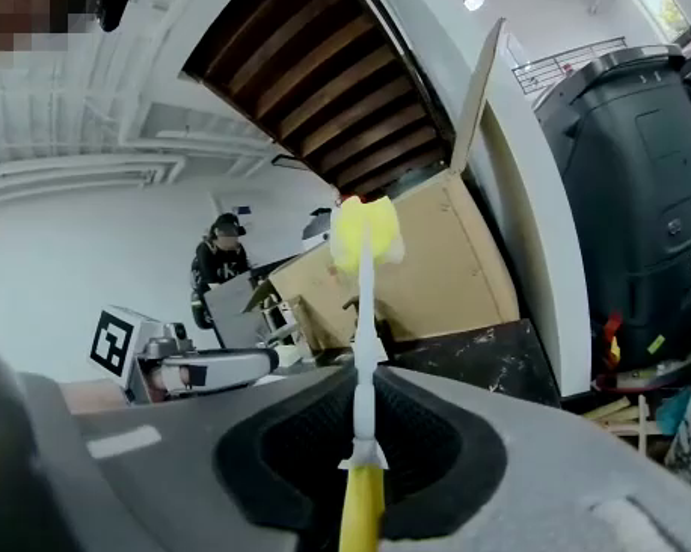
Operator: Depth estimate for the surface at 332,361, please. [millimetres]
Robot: Around 536 mm.
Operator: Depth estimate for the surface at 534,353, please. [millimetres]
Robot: Around 256 mm.
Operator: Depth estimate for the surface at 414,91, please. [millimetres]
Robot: Around 1378 mm.
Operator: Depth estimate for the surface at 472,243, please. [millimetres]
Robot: Around 333 mm.
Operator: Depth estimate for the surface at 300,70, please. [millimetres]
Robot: Around 1265 mm.
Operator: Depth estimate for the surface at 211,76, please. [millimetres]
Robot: Around 1208 mm.
